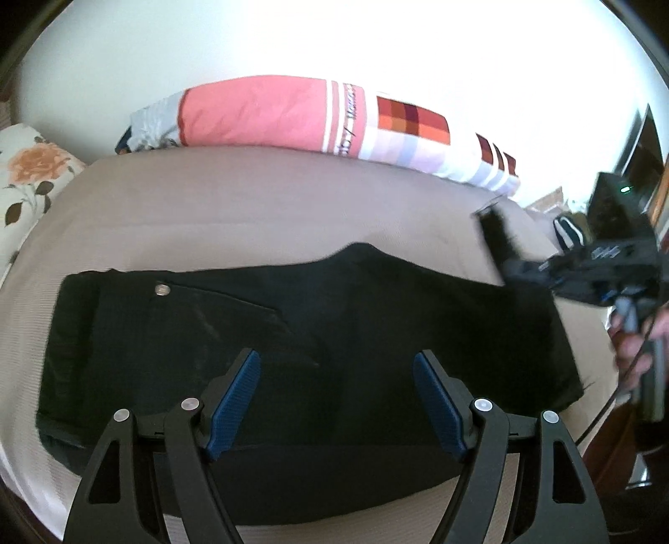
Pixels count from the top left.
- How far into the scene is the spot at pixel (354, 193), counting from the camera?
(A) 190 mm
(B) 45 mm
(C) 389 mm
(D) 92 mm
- C
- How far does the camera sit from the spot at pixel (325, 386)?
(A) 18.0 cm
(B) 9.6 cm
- A
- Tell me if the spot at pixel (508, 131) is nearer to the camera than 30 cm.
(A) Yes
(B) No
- B
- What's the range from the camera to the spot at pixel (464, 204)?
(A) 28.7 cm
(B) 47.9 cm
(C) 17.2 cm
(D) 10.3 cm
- B
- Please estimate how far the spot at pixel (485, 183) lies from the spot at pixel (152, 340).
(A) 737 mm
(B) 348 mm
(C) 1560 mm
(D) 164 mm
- A
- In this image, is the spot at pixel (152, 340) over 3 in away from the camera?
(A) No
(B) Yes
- B
